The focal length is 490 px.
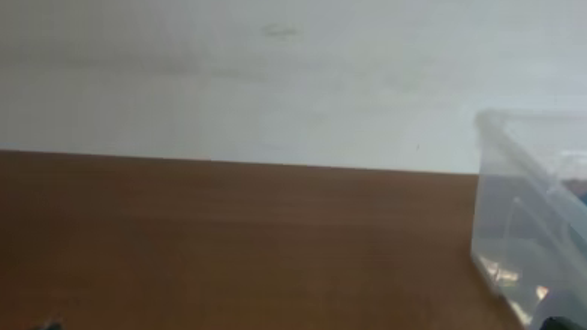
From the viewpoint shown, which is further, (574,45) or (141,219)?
(574,45)

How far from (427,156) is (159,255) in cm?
36.0

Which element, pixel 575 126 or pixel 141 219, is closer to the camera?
pixel 575 126

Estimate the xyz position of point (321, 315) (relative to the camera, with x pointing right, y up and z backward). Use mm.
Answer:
(22, -119, -383)

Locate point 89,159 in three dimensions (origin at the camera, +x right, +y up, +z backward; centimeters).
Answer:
(-26.2, 0.6, -63.2)

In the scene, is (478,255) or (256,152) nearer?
(478,255)

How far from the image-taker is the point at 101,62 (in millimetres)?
592

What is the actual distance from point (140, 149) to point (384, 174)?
31.7cm

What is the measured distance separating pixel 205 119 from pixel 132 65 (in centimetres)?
10.7

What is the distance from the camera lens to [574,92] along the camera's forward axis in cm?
58.5

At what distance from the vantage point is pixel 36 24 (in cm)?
57.7

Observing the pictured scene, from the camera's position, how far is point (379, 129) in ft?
2.02

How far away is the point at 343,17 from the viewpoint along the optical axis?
22.12 inches

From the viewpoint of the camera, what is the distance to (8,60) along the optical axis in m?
0.59

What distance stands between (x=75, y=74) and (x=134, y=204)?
0.627ft

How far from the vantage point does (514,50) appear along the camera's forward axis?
56.8 cm

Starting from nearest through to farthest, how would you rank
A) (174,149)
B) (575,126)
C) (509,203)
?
(509,203)
(575,126)
(174,149)

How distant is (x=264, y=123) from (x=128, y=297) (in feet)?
0.95

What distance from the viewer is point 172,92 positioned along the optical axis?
0.60 m

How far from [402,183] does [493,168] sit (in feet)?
0.67

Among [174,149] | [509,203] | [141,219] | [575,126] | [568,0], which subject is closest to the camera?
[509,203]

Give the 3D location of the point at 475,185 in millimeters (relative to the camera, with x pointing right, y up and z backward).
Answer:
(230, -26, -606)

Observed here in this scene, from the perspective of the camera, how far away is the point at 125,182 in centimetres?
57.8
